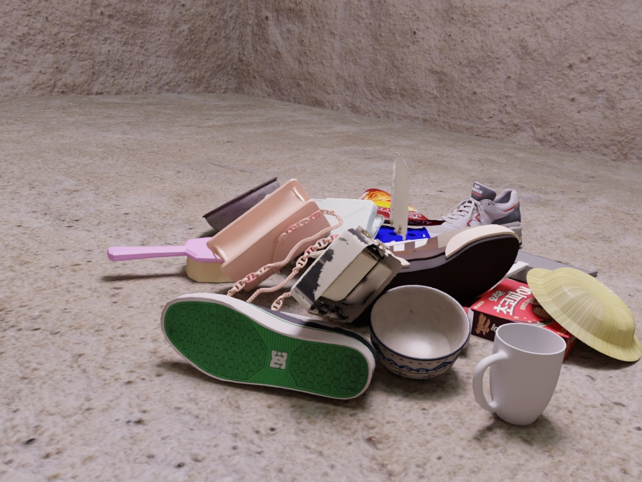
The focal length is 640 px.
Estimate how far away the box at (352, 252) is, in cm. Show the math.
Edges: (406, 168), (297, 302)
Real size across the line of sight ≈ 18.7 cm
Size in the image = √((406 - 297)² + (302 - 168)²) = 173 px
Depth = focal length × real size / size in the image = 640 × 18.7 / 173 = 69.2 cm
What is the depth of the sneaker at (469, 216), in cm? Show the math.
Edges: (427, 228), (521, 237)
Real size across the line of sight ≈ 18.1 cm
Size in the image = √((521 - 427)² + (237 - 228)²) = 94 px
Depth = focal length × real size / size in the image = 640 × 18.1 / 94 = 123.2 cm
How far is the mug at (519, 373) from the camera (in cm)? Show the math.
Edges: (545, 329), (497, 416)
Real size across the line of sight ≈ 10.2 cm
Size in the image = √((545 - 497)² + (416 - 329)²) = 99 px
Depth = focal length × real size / size in the image = 640 × 10.2 / 99 = 65.9 cm
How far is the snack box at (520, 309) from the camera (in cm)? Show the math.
Edges: (472, 314), (576, 338)
Real size across the line of sight ≈ 14.8 cm
Size in the image = √((576 - 472)² + (338 - 314)²) = 107 px
Depth = focal length × real size / size in the image = 640 × 14.8 / 107 = 88.5 cm
